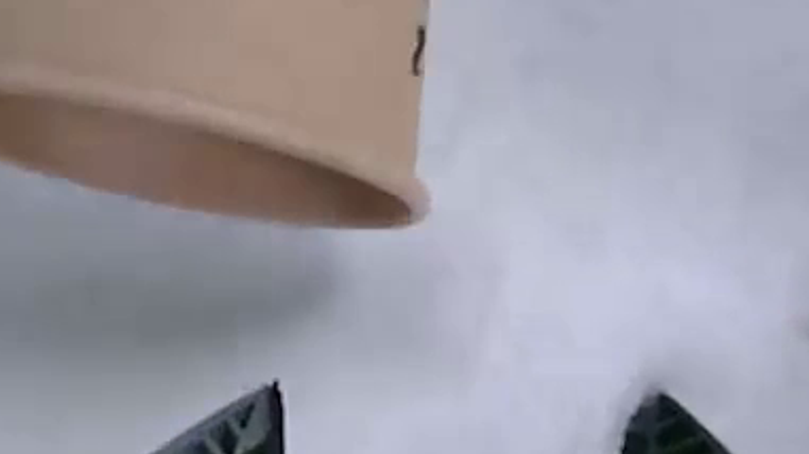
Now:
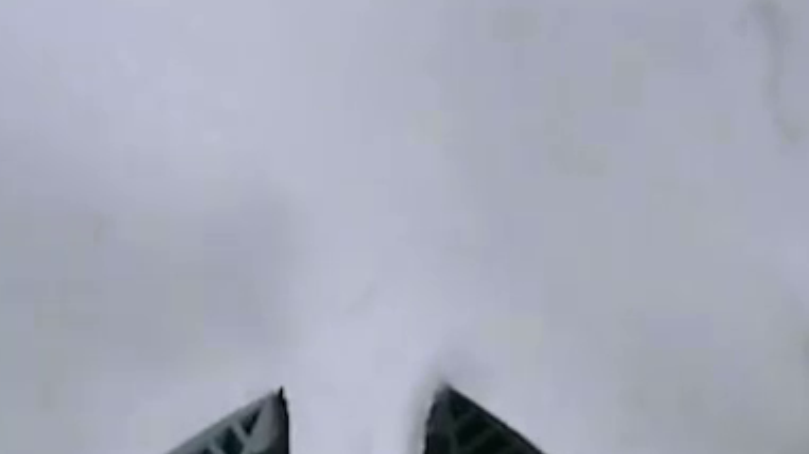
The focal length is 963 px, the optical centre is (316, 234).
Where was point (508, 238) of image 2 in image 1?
[588, 41]
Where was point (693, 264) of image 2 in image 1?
[787, 10]
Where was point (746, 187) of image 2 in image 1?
out of view
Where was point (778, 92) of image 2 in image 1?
out of view
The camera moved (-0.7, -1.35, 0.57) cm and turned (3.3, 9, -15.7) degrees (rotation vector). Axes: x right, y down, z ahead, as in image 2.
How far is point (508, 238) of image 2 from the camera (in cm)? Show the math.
Same point in image 1: (588, 41)
Lens distortion: small
With the camera's turn undone = (588, 41) rotated by (-3.3, -9, 15.7) degrees = (463, 160)
Disparity in y = 160 - 238 = -78 px
Pixels from centre = 160 - 234 = -74 px
Depth = (focal length * move down - pixels from centre * move ahead) / disparity = (963 * (-1.35) - (-74) * 0.57) / (-78) = (-1300.05 - (-42.18)) / (-78) = -1257.87 / (-78) = 16.1 cm
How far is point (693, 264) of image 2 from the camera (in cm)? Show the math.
Same point in image 1: (787, 10)
Lens distortion: small
With the camera's turn undone = (787, 10) rotated by (-3.3, -9, 15.7) degrees = (642, 185)
Disparity in y = 185 - 264 = -79 px
Pixels from centre = 185 - 234 = -49 px
Depth = (focal length * move down - pixels from centre * move ahead) / disparity = (963 * (-1.35) - (-49) * 0.57) / (-79) = (-1300.05 - (-27.93)) / (-79) = -1272.12 / (-79) = 16.1 cm
